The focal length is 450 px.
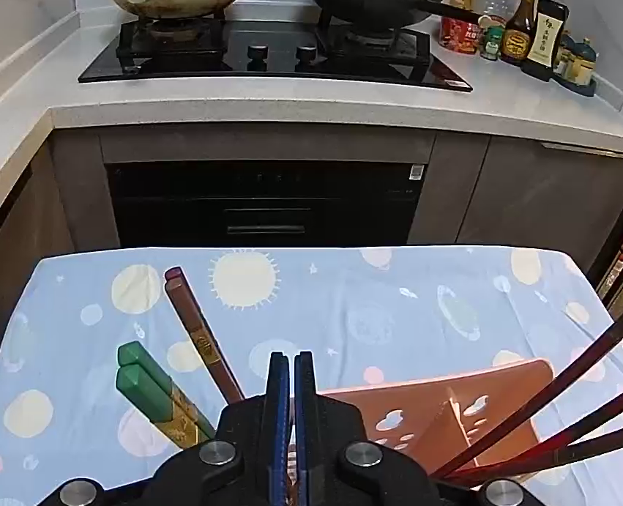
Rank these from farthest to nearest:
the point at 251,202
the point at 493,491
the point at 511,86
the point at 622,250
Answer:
the point at 622,250
the point at 511,86
the point at 251,202
the point at 493,491

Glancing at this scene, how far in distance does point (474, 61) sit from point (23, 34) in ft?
3.502

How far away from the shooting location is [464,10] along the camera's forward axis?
0.664 meters

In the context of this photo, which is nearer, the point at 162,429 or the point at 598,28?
the point at 162,429

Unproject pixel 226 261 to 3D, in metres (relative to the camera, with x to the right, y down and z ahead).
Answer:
(-0.085, 0.008, 0.449)

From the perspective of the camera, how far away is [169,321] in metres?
0.403

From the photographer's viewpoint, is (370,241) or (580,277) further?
(370,241)

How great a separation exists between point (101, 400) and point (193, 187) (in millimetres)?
513

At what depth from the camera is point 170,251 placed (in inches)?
17.57

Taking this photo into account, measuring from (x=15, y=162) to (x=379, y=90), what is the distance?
0.609 m

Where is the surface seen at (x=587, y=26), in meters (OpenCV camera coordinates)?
(0.819, -0.655, 1.019)

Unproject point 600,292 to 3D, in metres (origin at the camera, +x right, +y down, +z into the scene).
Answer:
(0.856, 0.119, 1.132)

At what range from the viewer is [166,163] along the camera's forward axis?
2.429 feet

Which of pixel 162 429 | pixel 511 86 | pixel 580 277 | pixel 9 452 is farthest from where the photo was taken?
pixel 511 86

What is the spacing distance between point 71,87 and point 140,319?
0.523 m

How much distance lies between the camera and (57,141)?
66.3cm

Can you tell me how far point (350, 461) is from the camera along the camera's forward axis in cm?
7.7

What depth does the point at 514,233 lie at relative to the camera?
3.225 feet

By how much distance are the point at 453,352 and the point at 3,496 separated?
1.383 feet

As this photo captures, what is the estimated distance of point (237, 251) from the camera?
45.7 centimetres

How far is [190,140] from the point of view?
0.715m

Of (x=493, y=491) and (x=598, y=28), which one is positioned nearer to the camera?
(x=493, y=491)

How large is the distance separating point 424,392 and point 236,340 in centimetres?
21.2
